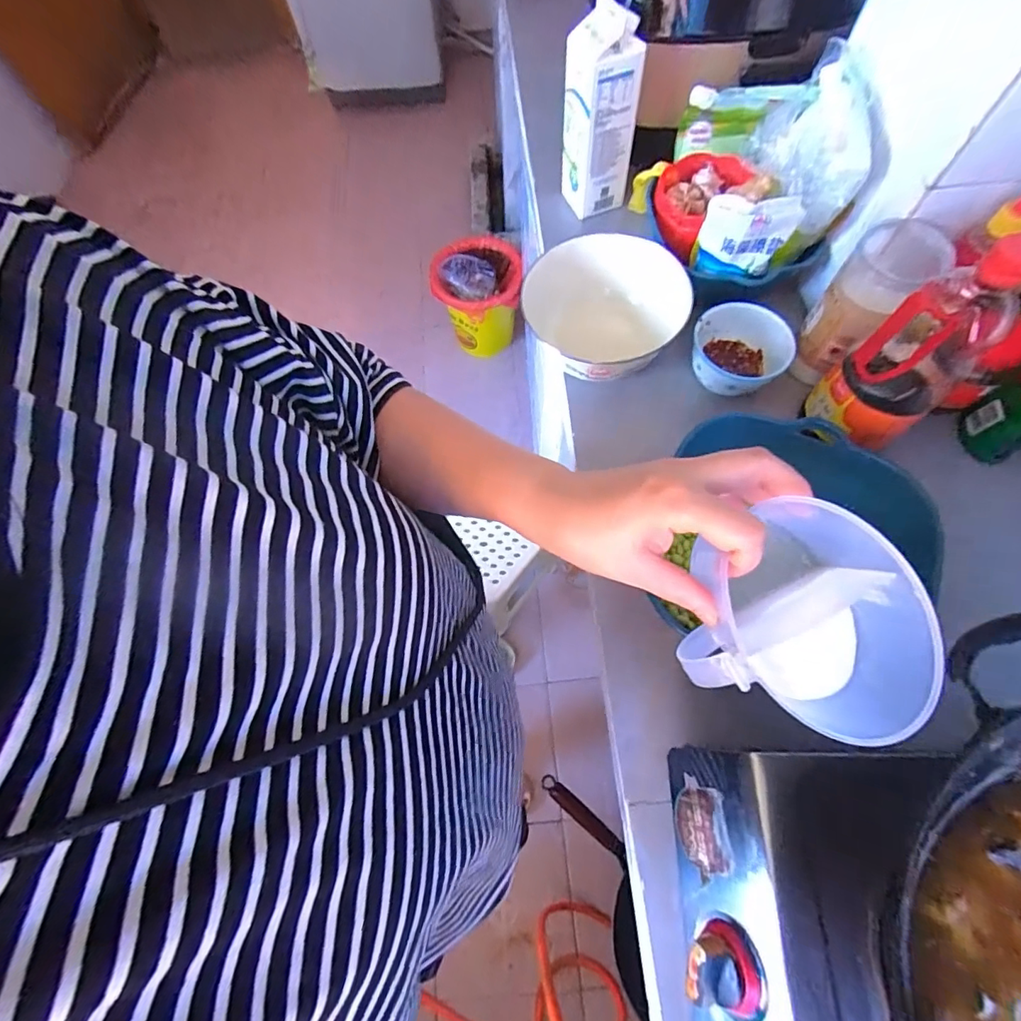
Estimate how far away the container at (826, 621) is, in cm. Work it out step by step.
Opposite edges: (675, 652), (944, 652)
True span: about 15.7 cm
Span in pixels = 944 - 675 = 269 px
Focal length: about 490 px
Depth = focal length * true span / span in pixels = 490 * 15.7 / 269 = 28.6 cm
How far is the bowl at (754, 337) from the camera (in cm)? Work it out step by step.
Opposite edges: (691, 350), (796, 350)
True span: about 13.2 cm
Span in pixels = 796 - 691 = 105 px
Depth = focal length * true span / span in pixels = 490 * 13.2 / 105 = 61.6 cm
